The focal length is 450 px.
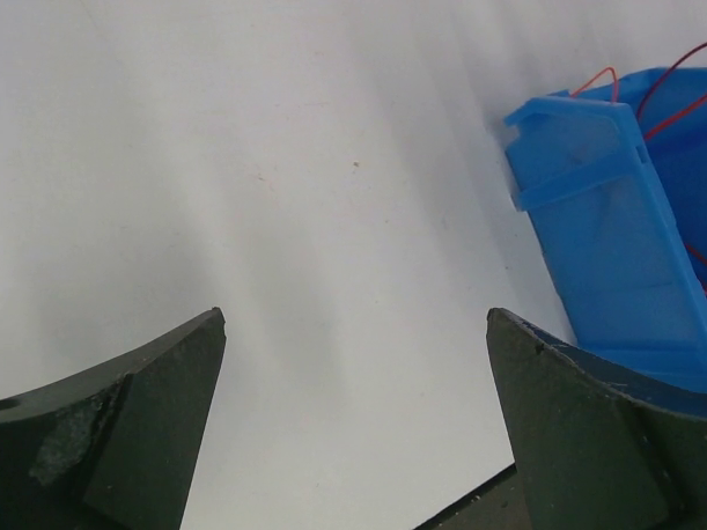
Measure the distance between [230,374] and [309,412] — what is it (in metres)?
0.056

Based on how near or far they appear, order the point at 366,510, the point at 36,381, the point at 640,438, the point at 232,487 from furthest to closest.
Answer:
the point at 366,510 > the point at 232,487 > the point at 36,381 > the point at 640,438

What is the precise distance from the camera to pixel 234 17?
1.024 ft

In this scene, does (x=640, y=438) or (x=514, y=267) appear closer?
(x=640, y=438)

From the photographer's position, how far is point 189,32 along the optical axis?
0.299 metres

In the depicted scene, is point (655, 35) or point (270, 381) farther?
point (655, 35)

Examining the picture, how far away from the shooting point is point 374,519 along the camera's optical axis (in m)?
0.292

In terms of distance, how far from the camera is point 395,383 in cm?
31.1

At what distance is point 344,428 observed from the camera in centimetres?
29.4

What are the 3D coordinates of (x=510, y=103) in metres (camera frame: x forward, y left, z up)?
(0.388, -0.136, 0.140)

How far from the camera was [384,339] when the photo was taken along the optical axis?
31.3 cm

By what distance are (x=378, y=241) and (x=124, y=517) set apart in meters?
0.254

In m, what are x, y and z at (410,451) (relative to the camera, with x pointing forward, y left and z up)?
(0.307, -0.039, -0.128)

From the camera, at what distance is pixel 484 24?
391 millimetres

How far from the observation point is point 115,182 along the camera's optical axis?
26.9 cm

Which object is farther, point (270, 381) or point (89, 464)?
point (270, 381)

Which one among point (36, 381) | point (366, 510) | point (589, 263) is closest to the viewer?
point (36, 381)

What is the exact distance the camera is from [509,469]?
13.11 inches

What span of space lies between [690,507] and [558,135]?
304 mm

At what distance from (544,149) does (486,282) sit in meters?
0.109

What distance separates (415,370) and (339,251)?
3.93 inches

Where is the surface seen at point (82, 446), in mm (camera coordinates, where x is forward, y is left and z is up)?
(74, 45, -30)

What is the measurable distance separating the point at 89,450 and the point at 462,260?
30.1 cm
